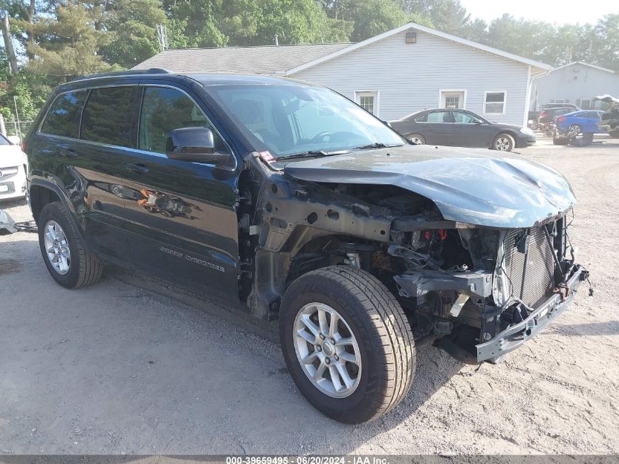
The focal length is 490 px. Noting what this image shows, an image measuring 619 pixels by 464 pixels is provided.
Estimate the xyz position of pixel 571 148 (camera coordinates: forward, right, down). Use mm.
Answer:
(20410, 10895, -3456)

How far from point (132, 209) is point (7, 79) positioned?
106ft

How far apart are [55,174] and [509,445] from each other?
15.0 feet

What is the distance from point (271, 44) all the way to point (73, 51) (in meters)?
21.1

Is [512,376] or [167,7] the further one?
[167,7]

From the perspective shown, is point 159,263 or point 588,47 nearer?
point 159,263

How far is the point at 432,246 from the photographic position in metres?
2.84

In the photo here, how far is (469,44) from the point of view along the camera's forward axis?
21007mm

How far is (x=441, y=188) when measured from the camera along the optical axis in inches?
102

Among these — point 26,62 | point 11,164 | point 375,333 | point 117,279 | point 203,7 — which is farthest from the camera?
point 203,7

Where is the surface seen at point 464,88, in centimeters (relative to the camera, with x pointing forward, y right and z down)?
(2165, 680, -631)

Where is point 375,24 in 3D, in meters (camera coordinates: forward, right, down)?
(64.20, 8.63, -27.04)

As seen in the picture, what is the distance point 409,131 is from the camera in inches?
686

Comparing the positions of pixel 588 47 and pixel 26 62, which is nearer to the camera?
pixel 26 62

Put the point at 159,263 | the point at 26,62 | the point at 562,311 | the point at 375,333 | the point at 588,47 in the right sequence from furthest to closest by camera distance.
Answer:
1. the point at 588,47
2. the point at 26,62
3. the point at 159,263
4. the point at 562,311
5. the point at 375,333

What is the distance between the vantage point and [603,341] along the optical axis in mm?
3775

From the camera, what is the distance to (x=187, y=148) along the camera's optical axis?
10.2ft

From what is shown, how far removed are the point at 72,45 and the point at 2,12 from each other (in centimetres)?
879

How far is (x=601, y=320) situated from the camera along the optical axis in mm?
4109

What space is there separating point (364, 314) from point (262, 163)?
3.83 ft

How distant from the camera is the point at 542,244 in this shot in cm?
321

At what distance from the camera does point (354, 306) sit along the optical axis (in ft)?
8.78

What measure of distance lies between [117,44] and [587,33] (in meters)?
73.4
